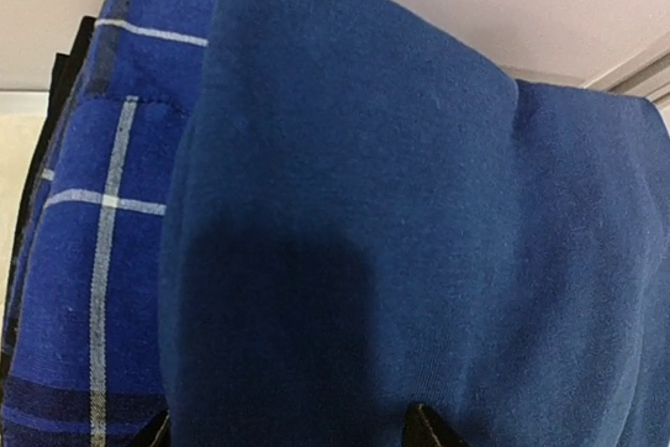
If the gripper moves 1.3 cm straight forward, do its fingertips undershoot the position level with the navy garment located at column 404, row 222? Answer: Yes
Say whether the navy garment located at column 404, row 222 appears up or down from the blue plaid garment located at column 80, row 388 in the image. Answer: Up
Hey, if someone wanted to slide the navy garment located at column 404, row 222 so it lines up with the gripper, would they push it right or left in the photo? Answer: Left
